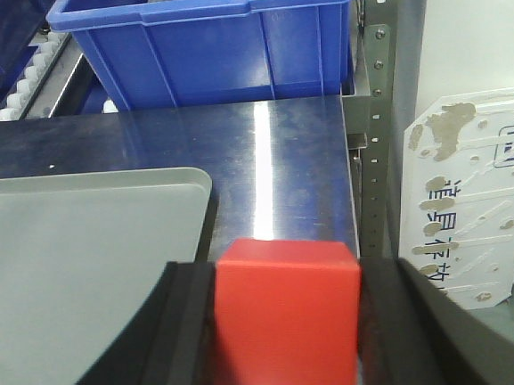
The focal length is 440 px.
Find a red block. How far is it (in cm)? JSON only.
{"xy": [286, 309], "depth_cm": 9.9}
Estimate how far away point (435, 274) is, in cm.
111.6
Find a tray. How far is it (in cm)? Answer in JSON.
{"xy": [87, 239], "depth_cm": 42.5}
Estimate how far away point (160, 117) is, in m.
0.581
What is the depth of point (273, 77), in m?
0.557
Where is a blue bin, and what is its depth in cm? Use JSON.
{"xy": [252, 36], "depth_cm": 50.9}
